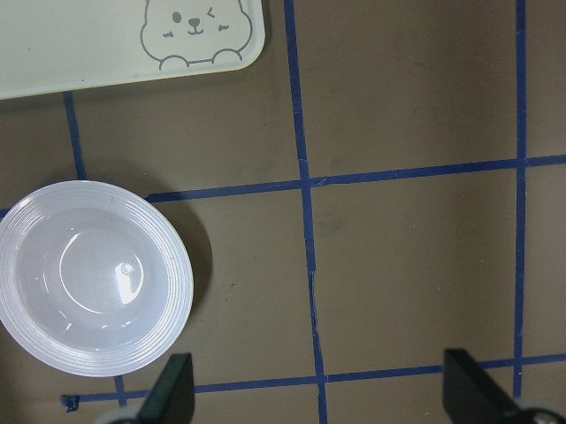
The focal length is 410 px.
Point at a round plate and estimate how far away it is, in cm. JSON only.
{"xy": [97, 274], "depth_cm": 47.2}
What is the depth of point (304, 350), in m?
0.495
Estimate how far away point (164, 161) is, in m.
0.454
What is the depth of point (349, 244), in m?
0.470
